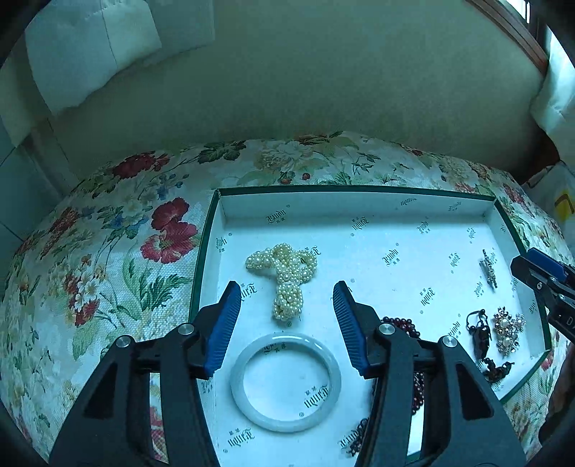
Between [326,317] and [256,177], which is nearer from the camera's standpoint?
[326,317]

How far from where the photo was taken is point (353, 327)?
0.08m

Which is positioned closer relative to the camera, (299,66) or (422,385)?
(422,385)

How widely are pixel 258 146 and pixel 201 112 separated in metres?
0.12

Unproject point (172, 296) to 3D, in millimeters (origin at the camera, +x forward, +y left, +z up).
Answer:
(154, 91, -52)

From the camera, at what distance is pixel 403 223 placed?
199mm

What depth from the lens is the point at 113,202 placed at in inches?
9.44

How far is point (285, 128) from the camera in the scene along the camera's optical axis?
13.66 inches

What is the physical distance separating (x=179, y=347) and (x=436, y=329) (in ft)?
0.58

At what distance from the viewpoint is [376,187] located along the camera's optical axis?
18.3 cm

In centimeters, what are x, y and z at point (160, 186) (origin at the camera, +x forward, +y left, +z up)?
(25.7, 17.0, 6.1)

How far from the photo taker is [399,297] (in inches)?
6.09

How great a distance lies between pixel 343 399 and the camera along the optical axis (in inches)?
4.39

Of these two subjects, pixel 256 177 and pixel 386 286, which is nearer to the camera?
pixel 386 286

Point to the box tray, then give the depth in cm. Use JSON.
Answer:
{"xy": [359, 192], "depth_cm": 18.2}

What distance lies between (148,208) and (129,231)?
0.128 feet

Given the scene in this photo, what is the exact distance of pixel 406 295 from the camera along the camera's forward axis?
15.6 cm

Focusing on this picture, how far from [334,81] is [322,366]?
0.37 m

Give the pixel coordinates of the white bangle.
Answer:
[286,383]
